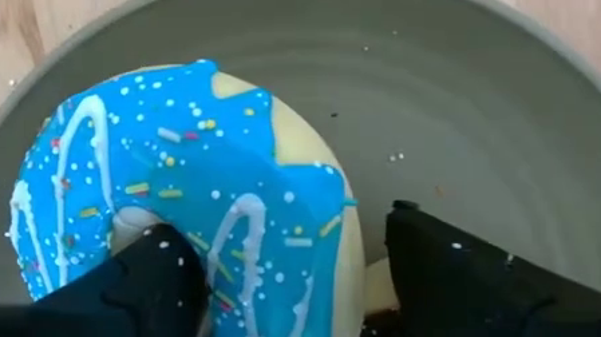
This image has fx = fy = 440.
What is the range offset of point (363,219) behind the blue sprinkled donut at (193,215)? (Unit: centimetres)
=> about 4.6cm
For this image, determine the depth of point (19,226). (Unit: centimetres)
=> about 8.9cm
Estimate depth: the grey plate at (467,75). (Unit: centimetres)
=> about 12.3cm
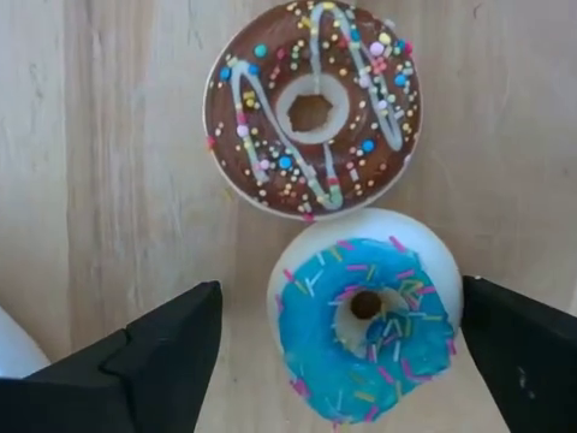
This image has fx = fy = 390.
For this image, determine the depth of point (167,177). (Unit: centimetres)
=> about 10.6cm
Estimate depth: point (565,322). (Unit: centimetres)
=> about 7.3cm
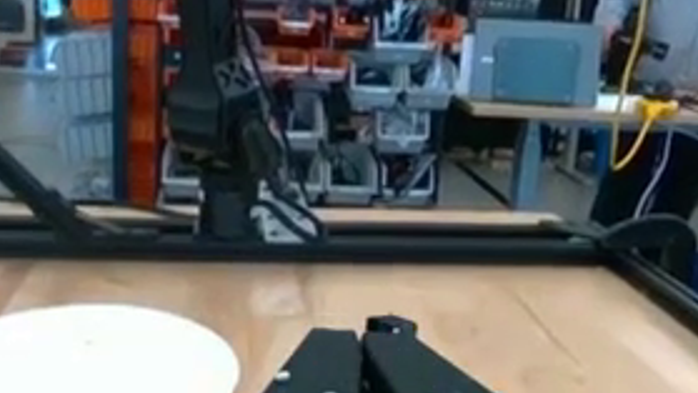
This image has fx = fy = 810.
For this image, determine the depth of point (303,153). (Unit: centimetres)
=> about 218.2cm
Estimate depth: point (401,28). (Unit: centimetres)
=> about 233.9cm
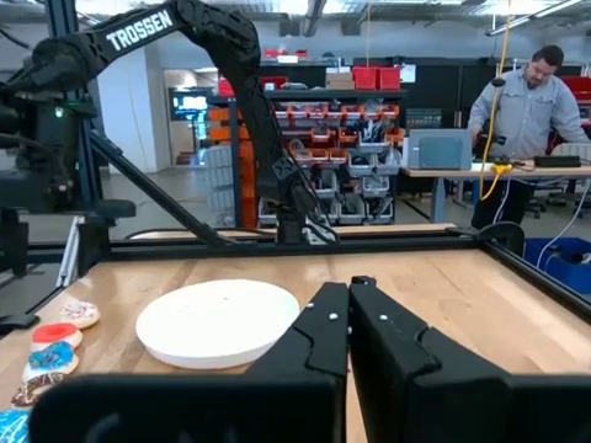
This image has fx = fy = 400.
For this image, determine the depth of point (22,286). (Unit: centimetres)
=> about 271.4cm
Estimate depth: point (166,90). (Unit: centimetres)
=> about 476.2cm
